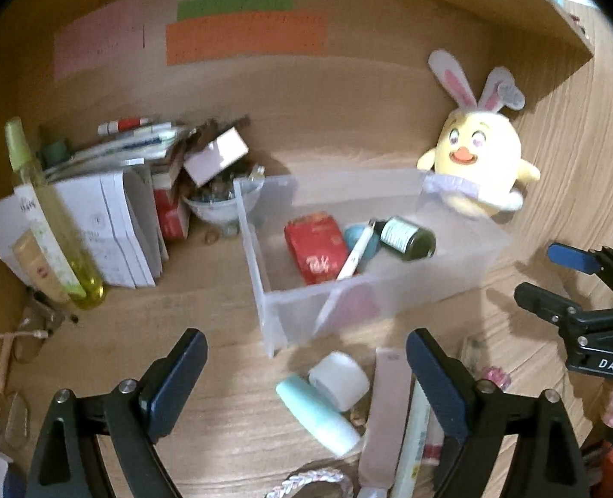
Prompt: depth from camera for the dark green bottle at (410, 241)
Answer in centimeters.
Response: 24.4 cm

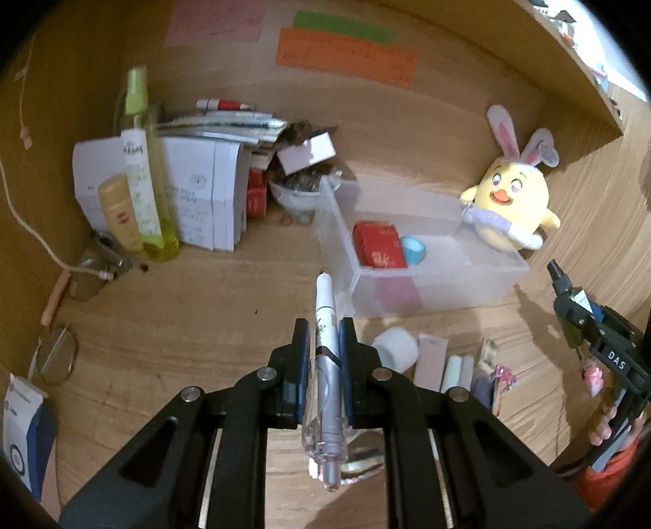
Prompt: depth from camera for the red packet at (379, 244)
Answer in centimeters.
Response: 30.2 cm

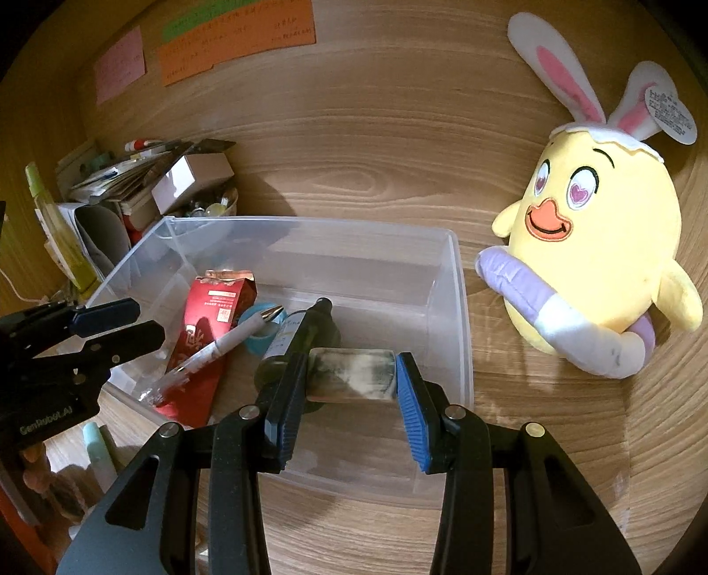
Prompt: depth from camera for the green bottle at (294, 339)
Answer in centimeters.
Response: 14.8 cm

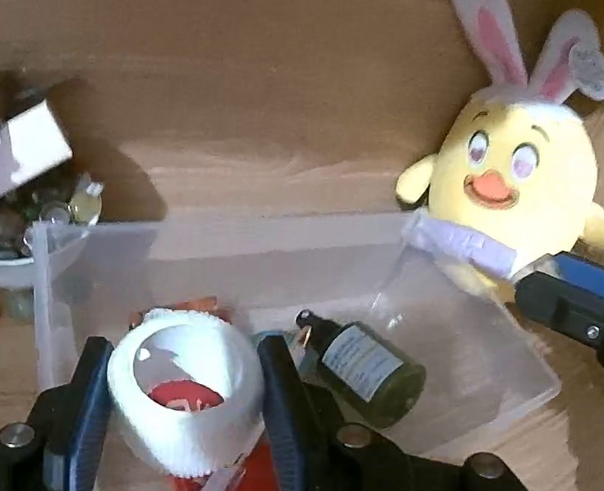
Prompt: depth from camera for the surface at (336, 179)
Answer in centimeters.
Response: 40.6 cm

